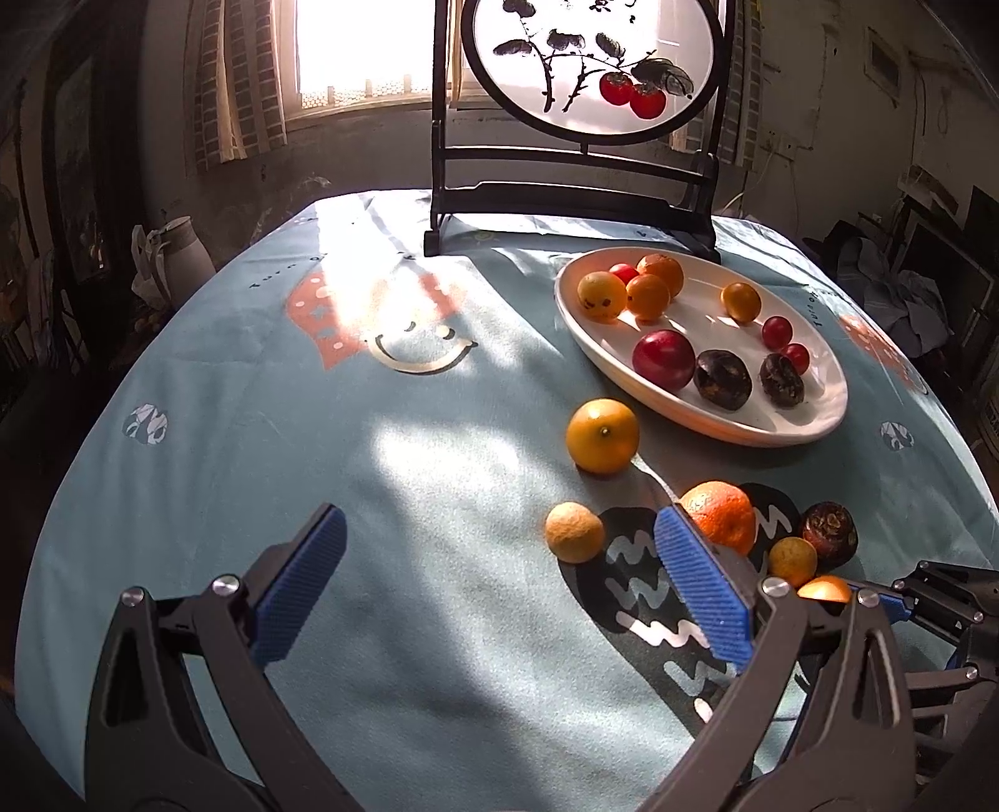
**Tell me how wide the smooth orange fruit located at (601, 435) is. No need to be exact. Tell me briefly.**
Close to 0.04 metres.

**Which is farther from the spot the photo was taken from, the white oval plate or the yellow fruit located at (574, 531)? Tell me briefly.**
The white oval plate is farther.

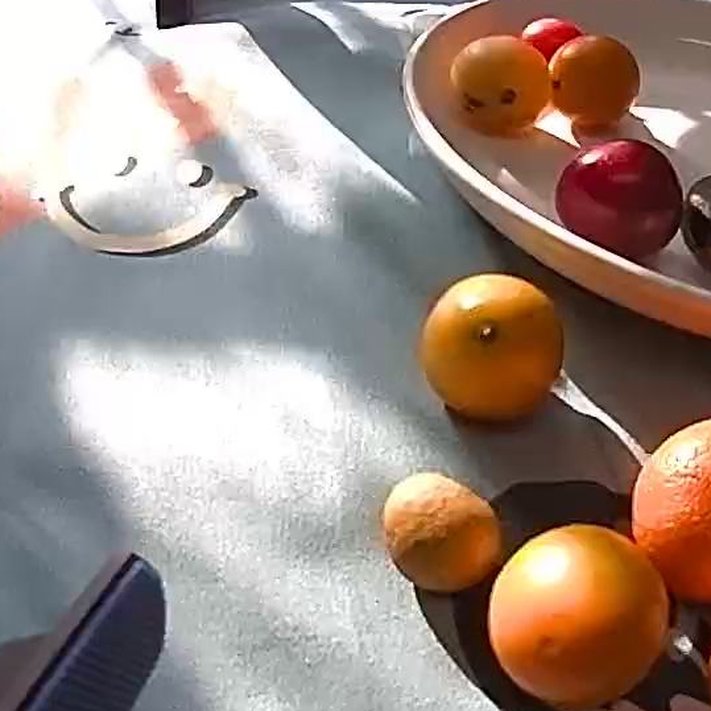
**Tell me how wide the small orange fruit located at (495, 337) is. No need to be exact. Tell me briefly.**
Close to 0.04 metres.

